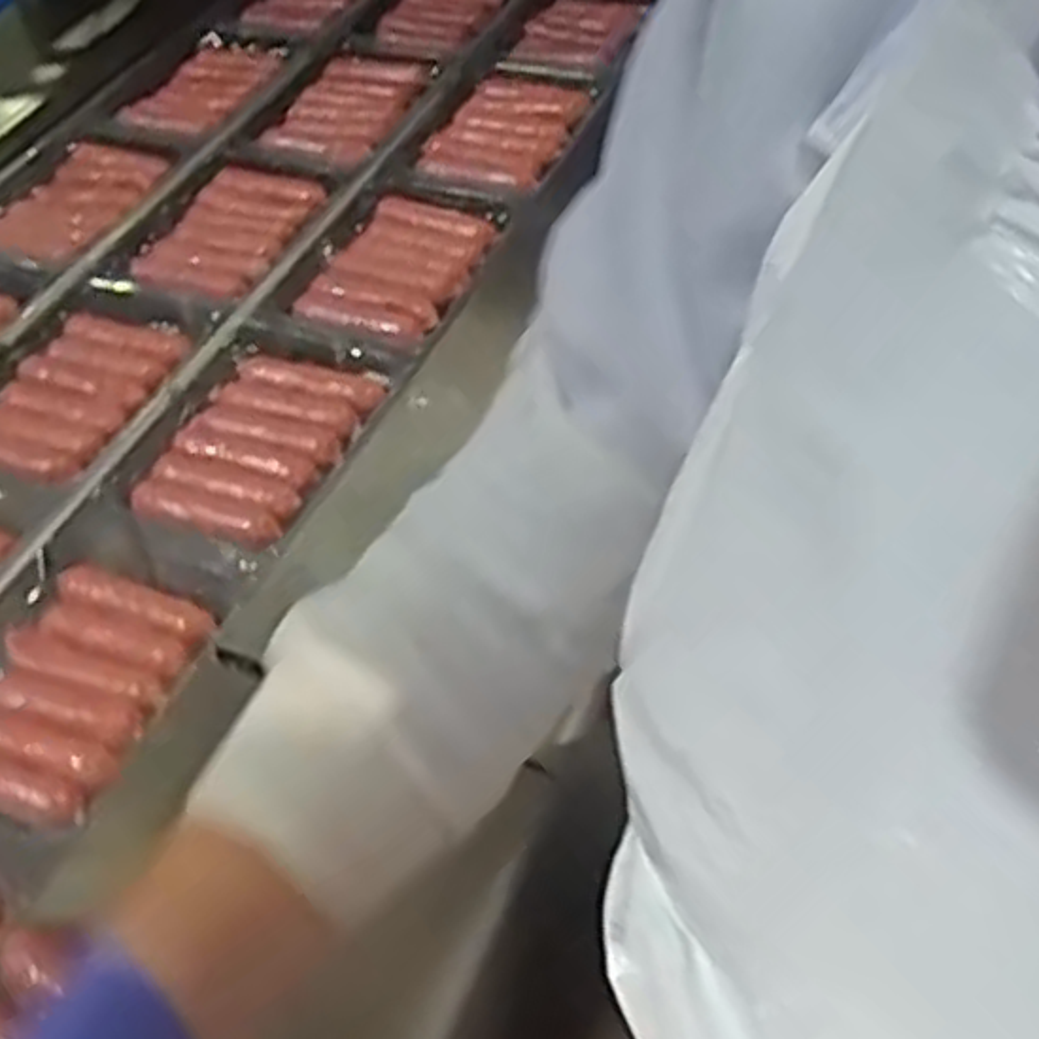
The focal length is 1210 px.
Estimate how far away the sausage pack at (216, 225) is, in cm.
84.1
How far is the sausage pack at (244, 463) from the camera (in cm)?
68.7
